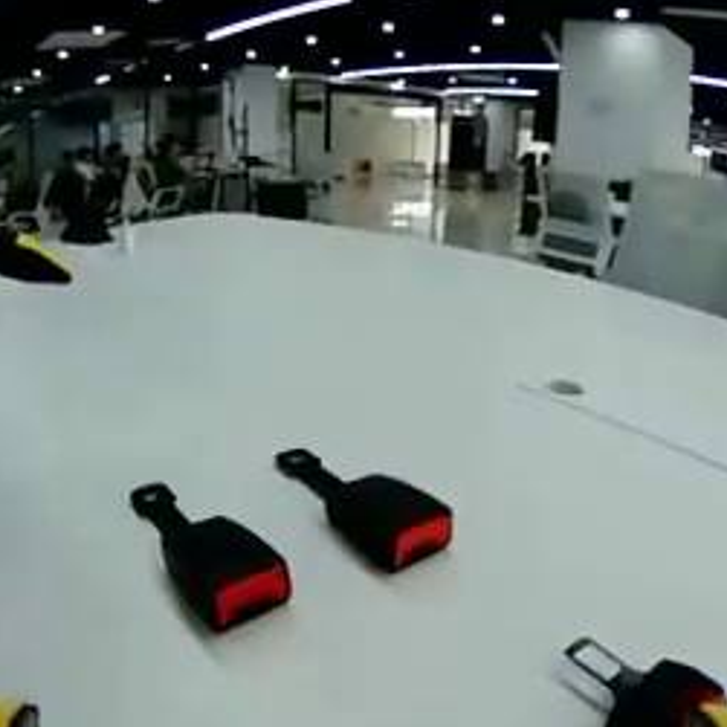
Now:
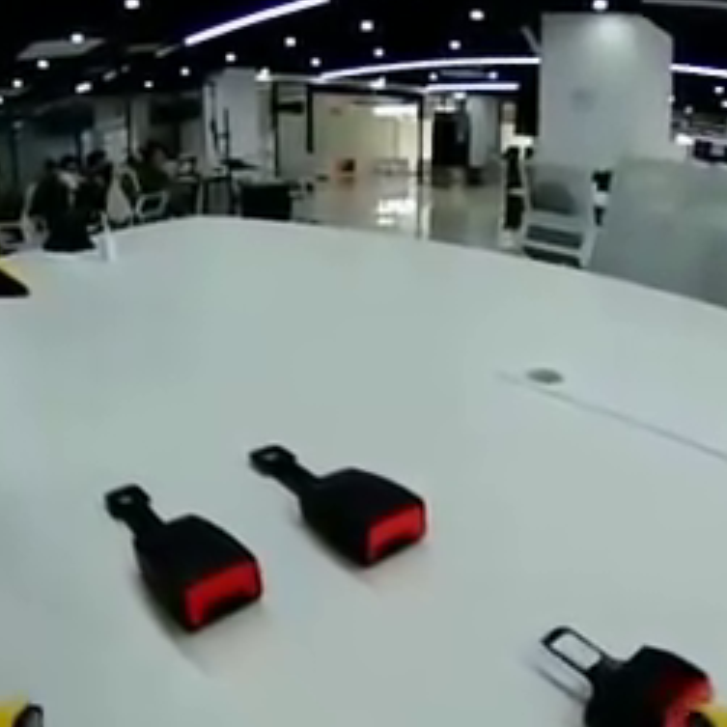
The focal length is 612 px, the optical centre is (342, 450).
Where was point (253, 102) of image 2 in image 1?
[272, 100]
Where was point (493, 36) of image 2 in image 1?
[514, 41]
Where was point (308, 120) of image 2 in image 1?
[326, 119]
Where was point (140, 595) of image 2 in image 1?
[168, 594]
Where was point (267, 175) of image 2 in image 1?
[284, 173]
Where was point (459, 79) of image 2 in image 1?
[478, 83]
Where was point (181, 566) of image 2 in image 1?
[209, 567]
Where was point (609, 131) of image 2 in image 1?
[627, 141]
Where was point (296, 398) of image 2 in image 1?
[317, 400]
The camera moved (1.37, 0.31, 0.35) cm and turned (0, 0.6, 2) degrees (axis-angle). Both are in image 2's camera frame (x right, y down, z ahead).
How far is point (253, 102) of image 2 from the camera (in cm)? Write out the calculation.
Match in image 1: (272, 100)
Lens distortion: too large to triangulate
Estimated depth ≈ 598.0 cm
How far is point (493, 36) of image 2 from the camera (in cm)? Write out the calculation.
Match in image 1: (514, 41)
Lens distortion: too large to triangulate
Estimated depth ≈ 532.3 cm
